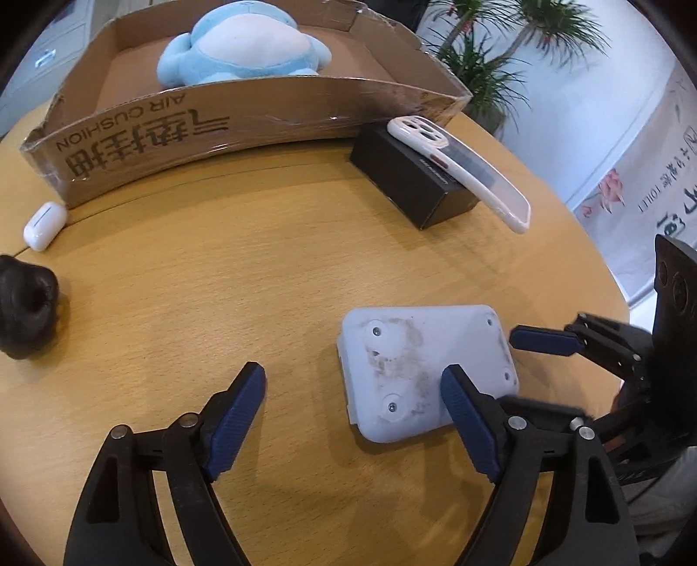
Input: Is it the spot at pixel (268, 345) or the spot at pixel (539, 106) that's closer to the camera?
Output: the spot at pixel (268, 345)
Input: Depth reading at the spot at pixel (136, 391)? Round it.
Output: 9 cm
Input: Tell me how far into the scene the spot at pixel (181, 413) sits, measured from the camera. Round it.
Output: 10 cm
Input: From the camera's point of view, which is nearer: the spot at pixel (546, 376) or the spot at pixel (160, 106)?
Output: the spot at pixel (160, 106)
